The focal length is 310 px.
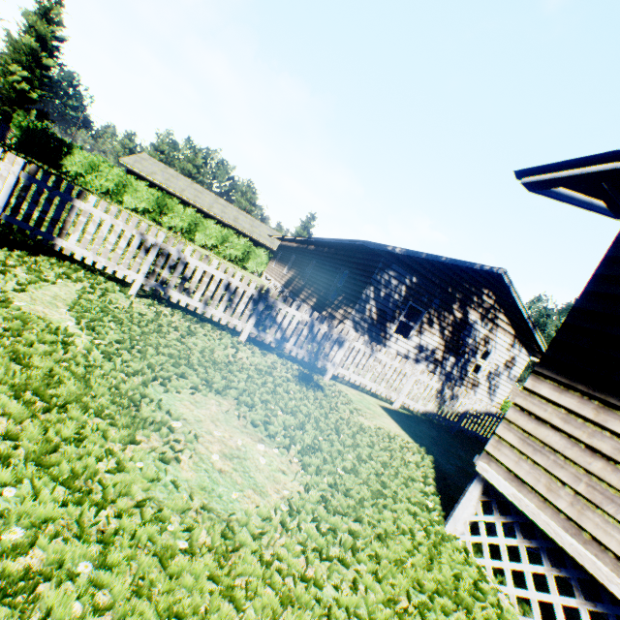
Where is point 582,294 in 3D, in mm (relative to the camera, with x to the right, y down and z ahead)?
(3392, -199, 3855)

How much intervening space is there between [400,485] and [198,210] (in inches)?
1316

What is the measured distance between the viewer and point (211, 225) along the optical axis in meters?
30.5

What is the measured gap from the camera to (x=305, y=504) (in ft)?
10.1

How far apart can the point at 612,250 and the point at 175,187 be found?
34476 mm

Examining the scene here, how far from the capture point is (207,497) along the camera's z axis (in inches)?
101

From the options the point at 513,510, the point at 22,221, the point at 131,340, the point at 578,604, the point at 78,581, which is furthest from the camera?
the point at 22,221

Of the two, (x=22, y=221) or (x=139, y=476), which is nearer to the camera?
(x=139, y=476)

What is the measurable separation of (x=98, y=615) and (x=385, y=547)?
258 cm

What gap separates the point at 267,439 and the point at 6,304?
11.4 ft

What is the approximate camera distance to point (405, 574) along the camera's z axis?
282 cm

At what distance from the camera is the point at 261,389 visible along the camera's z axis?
5.07 m

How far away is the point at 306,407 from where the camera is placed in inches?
214

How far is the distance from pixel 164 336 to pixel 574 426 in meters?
5.55

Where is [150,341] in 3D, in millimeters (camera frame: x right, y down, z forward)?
(-2351, 465, 4574)

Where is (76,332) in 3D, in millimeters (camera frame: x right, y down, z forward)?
(-2808, 273, 3721)

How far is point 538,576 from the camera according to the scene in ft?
13.4

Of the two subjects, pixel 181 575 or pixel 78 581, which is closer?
pixel 78 581

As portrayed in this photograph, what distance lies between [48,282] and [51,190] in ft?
6.47

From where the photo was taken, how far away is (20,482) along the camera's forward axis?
6.07 ft

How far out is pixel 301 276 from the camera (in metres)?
20.0

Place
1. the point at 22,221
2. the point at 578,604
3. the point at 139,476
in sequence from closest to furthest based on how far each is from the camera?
the point at 139,476 < the point at 578,604 < the point at 22,221

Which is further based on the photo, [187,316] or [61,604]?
[187,316]
